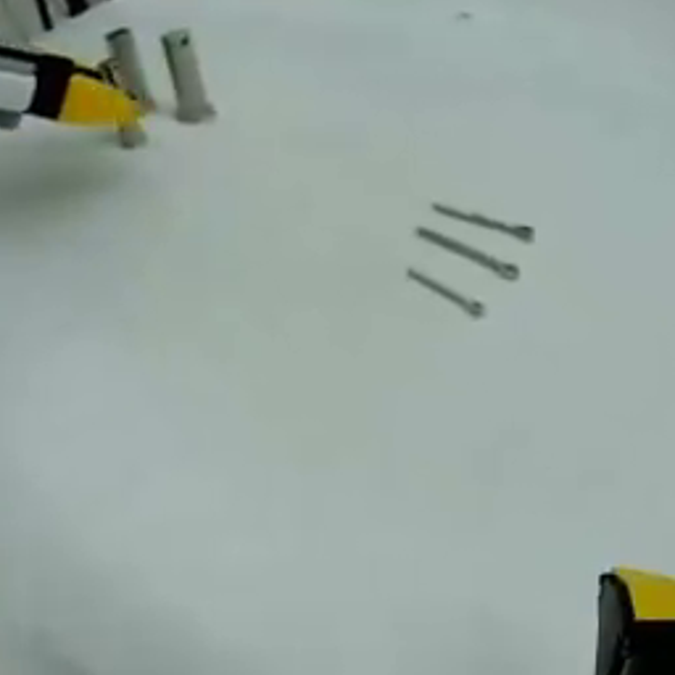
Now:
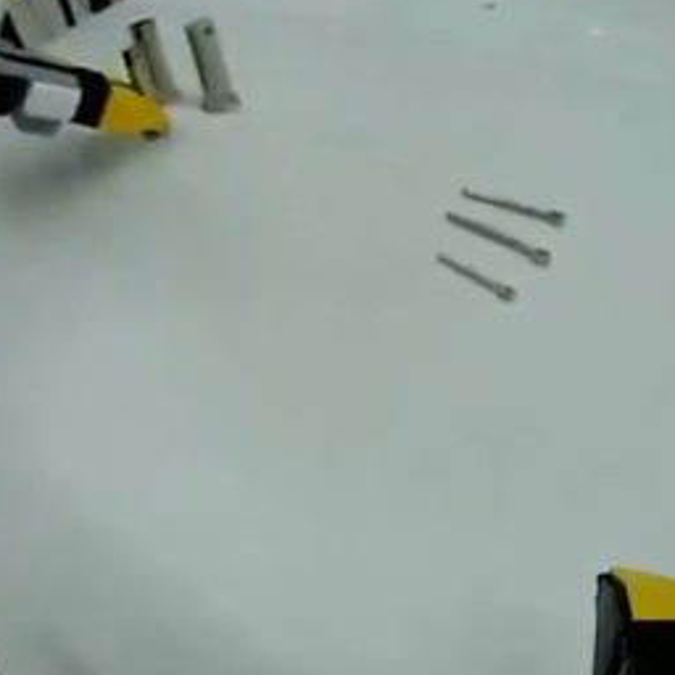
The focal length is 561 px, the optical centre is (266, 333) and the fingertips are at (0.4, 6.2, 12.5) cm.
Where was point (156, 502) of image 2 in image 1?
[134, 508]
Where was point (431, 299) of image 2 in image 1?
[406, 310]
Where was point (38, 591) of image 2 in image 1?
[28, 595]
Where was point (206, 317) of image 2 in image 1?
[182, 327]
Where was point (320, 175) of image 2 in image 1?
[294, 186]
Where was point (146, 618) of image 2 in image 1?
[128, 624]
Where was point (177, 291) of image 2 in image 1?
[153, 301]
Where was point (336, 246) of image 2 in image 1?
[309, 258]
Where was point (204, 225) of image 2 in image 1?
[179, 235]
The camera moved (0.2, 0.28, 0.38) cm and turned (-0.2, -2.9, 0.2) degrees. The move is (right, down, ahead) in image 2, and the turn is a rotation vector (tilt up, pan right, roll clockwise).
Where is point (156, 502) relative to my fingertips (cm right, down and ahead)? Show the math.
Match in image 1: (134, 508)
Lens distortion: too large to triangulate
Depth by eye ≈ 18.5 cm
Right of the camera ≈ -3.8 cm
Down from the camera ≈ 5.8 cm
Offset = (right, down, depth) − fingertips = (-3.8, 5.8, 18.5) − (0.4, 6.2, 12.5) = (-4.2, -0.4, 6.0) cm
Between the fingers? no
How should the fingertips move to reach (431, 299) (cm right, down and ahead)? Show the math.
Match in image 1: (406, 310)
Lens distortion: small
Without the rotation = (406, 310) rotated by (0.2, 2.9, -0.2) degrees = (437, 307)
Disparity in y = 307 − 299 = 8 px, too small to triangulate
Depth by eye ≈ 21.9 cm
Right of the camera ≈ 6.6 cm
Down from the camera ≈ -1.4 cm
Offset = (right, down, depth) − fingertips = (6.6, -1.4, 21.9) − (0.4, 6.2, 12.5) = (6.2, -7.6, 9.4) cm
Between the fingers? no
